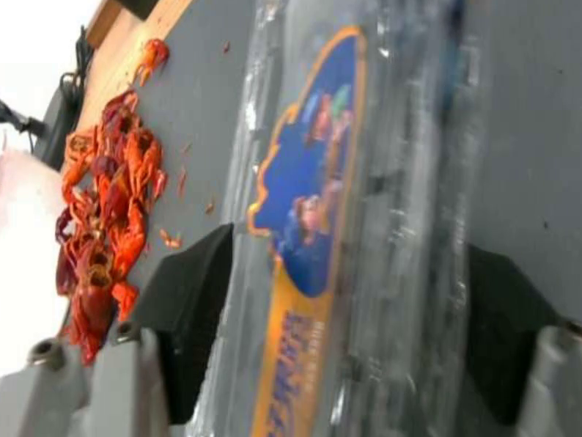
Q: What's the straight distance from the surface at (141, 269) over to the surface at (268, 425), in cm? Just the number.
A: 19
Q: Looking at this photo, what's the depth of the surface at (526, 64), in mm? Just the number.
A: 119
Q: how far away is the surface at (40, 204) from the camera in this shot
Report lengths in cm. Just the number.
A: 36
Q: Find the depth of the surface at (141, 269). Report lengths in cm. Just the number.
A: 28
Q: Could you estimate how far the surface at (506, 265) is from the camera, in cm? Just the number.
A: 10
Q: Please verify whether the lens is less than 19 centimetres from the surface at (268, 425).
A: Yes.
